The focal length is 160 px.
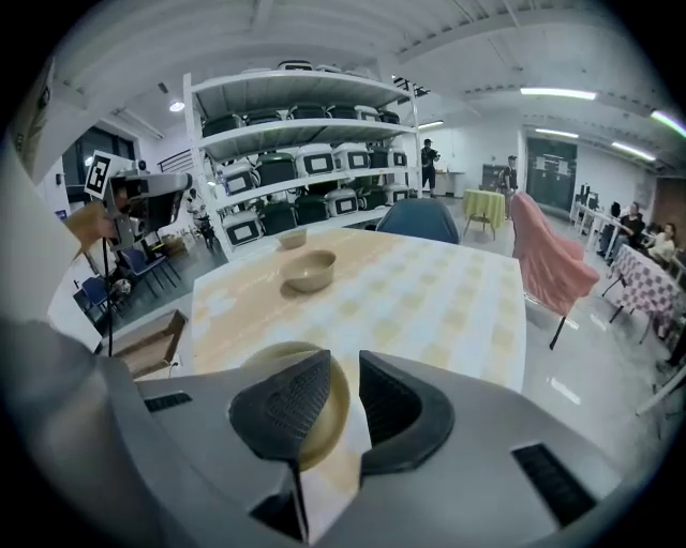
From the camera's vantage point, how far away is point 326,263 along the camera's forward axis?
14.16 inches

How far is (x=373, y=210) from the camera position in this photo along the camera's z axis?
163.1 centimetres

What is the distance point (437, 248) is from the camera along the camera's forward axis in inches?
15.38

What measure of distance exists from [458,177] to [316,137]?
455.9cm

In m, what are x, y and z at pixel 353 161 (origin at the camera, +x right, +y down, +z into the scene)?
(0.059, -0.936, 1.194)

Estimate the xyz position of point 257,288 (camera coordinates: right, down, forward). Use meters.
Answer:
(-0.212, 0.038, 0.359)

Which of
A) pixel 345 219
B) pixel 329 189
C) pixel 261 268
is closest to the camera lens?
pixel 261 268

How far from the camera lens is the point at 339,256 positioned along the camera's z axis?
442 millimetres

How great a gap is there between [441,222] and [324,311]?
810 mm

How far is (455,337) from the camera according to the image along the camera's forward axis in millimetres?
178

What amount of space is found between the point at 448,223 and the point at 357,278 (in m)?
0.71

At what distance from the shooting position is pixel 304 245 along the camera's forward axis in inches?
22.31

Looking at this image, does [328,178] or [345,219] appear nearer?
[328,178]

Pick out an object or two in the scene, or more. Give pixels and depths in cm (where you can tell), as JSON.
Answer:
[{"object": "pink-draped chair", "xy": [547, 257]}, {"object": "blue chair", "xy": [417, 219], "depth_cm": 82.5}]

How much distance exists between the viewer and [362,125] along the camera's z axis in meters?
1.06

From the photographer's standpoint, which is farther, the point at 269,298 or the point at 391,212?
the point at 391,212

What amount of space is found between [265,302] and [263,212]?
1.12 metres

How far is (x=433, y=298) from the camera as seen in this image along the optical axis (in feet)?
0.81
